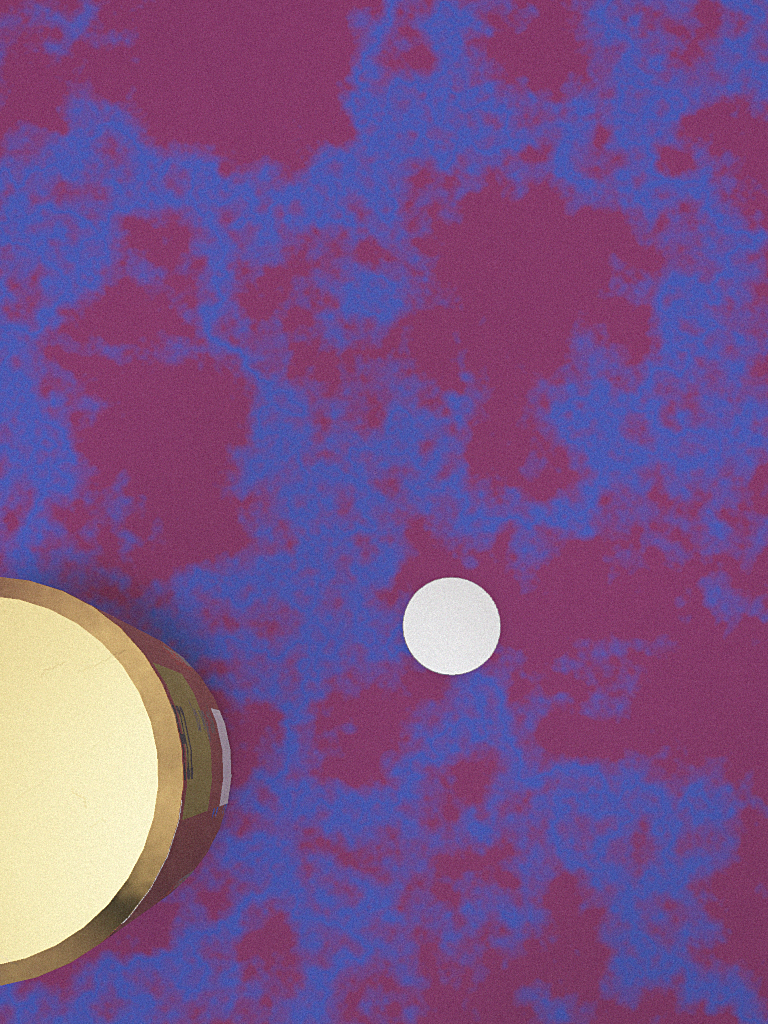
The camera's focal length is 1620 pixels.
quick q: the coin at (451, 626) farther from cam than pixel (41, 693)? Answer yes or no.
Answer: Yes
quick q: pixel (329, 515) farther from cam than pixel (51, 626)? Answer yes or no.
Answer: Yes
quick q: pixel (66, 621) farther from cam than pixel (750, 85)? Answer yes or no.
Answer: No
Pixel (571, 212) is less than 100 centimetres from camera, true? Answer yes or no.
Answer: Yes
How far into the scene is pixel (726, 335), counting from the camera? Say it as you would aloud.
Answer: Forty-two centimetres
